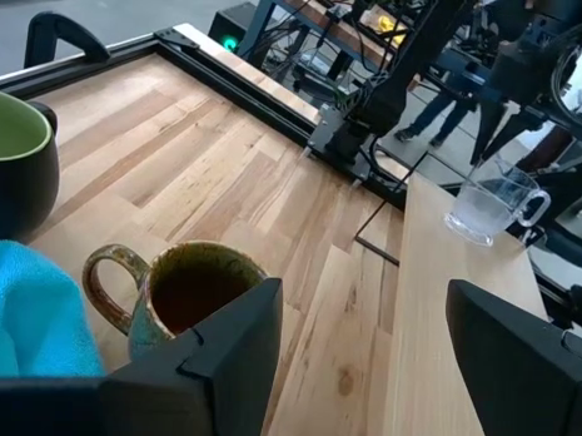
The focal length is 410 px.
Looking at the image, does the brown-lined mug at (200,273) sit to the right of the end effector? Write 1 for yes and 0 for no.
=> 0
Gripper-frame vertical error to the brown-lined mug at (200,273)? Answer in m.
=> Shift 0.093 m down.
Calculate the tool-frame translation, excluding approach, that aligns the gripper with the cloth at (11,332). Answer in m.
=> Go 0.245 m left and 0.114 m down.
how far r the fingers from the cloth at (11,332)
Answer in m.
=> roughly 0.308 m
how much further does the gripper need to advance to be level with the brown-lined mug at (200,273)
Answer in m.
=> 0.205 m ahead.
